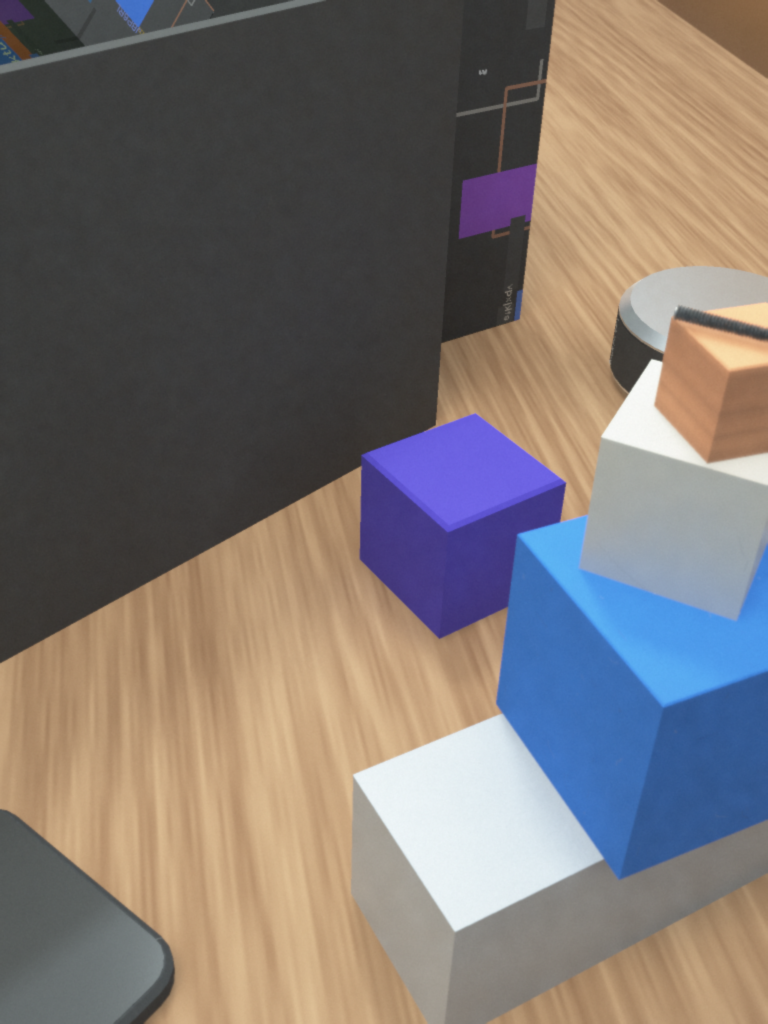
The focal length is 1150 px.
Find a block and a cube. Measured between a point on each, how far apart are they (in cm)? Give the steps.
Block: pixel (636, 702), depth: about 22.0 cm
Cube: pixel (717, 386), depth: about 20.6 cm
Offset across the image: about 6.0 cm
Depth offset = 22.0 - 20.6 = 1.4 cm
Distance = sqrt(offset across the image^2 + depth offset^2) = sqrt(6.0^2 + 1.4^2) = 6.2 cm
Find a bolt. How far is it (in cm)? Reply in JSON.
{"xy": [721, 323], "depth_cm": 20.8}
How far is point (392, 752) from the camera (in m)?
0.33
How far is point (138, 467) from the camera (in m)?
0.36
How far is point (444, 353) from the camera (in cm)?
50.8
